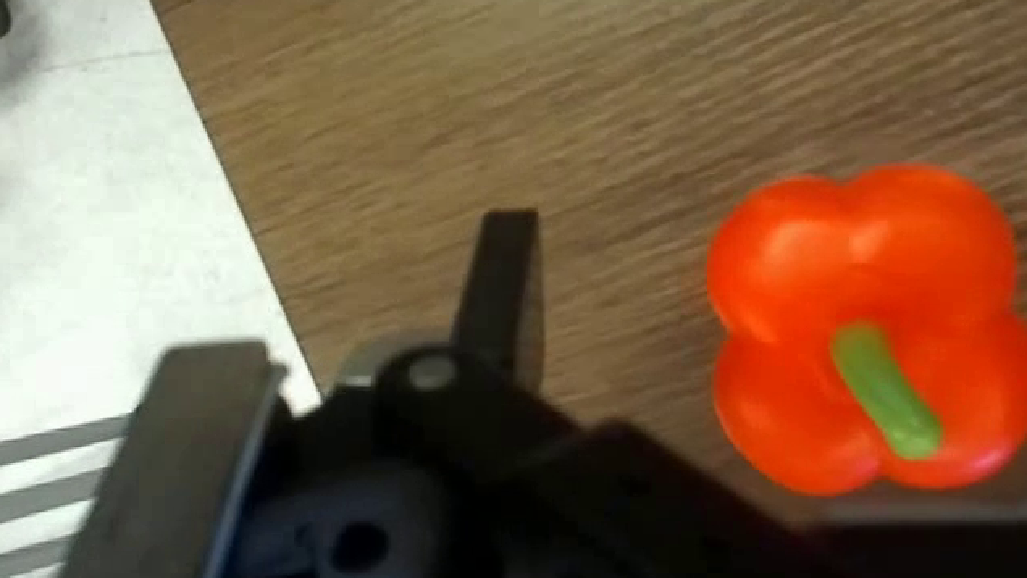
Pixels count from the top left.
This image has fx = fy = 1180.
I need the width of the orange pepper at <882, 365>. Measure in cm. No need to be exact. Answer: About 5 centimetres.
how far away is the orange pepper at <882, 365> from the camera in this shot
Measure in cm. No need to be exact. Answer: About 17 centimetres.
